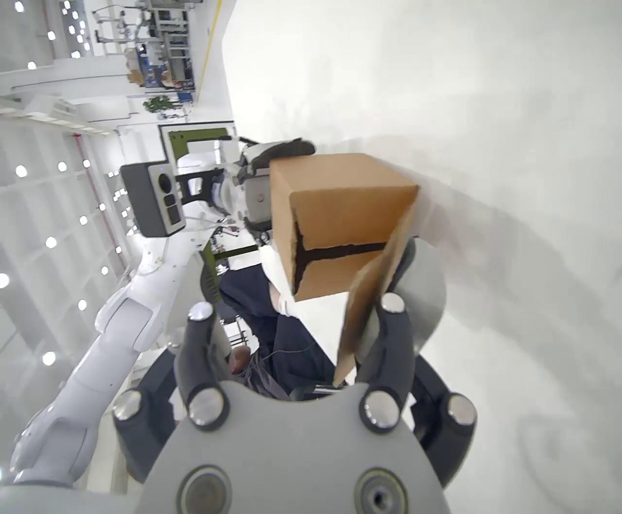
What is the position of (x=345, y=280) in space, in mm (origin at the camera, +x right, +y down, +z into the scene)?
(28, 27, 164)

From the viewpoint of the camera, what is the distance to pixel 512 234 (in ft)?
0.36

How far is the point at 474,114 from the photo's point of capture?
0.11 metres

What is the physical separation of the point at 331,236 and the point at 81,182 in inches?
299.92

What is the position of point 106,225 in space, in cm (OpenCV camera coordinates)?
(-525.9, -42.3, 581.2)

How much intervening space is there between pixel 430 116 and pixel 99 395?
0.60 m

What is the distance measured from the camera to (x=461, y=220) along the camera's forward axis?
0.13m

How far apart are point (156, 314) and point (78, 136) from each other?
752.8cm

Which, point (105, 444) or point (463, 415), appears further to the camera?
point (105, 444)

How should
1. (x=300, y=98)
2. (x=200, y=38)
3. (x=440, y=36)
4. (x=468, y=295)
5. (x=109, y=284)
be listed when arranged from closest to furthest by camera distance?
1. (x=440, y=36)
2. (x=468, y=295)
3. (x=300, y=98)
4. (x=200, y=38)
5. (x=109, y=284)

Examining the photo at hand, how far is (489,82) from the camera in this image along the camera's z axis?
4.02 inches

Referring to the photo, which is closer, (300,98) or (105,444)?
(300,98)

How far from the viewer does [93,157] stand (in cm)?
535.1

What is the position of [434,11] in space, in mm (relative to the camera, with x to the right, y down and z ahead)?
(70, -124, 113)

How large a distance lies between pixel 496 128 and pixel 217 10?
3462 mm

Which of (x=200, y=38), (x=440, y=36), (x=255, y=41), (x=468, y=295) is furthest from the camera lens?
(x=200, y=38)

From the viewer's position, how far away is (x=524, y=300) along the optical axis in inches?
4.39

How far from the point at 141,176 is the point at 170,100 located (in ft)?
18.54

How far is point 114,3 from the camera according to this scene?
3286mm

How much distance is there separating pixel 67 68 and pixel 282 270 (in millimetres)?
6129

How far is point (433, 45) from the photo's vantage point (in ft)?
0.39

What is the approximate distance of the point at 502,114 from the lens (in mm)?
101

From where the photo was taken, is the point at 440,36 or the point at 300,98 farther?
the point at 300,98
